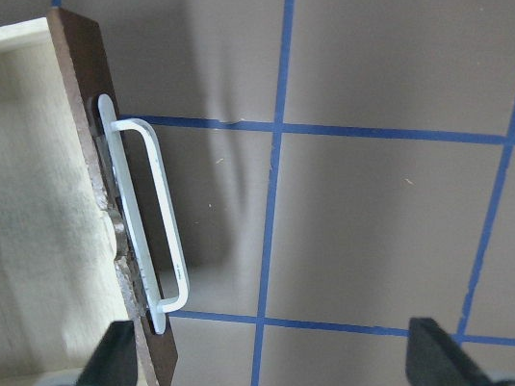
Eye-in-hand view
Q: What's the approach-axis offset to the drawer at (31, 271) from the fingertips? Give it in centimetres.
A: 24.1 centimetres more.
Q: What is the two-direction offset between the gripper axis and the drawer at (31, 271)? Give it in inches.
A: It's 8.2 inches to the left and 2.5 inches down.
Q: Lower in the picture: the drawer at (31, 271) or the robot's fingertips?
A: In the picture, the robot's fingertips appear lower than the drawer at (31, 271).
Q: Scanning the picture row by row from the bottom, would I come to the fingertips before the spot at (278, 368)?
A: No.
